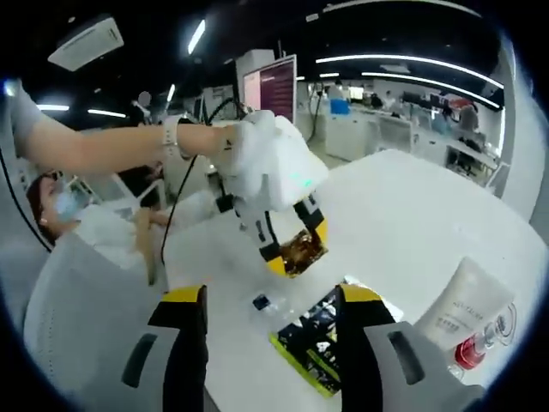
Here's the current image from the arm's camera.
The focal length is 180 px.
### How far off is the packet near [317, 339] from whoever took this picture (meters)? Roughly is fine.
0.18 m

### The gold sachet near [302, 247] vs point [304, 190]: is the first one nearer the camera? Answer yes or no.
no

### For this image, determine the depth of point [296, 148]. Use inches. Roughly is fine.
5 in

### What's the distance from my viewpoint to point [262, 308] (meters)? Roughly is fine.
0.23 m

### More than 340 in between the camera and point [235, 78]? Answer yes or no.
no

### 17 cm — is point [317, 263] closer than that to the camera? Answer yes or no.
no

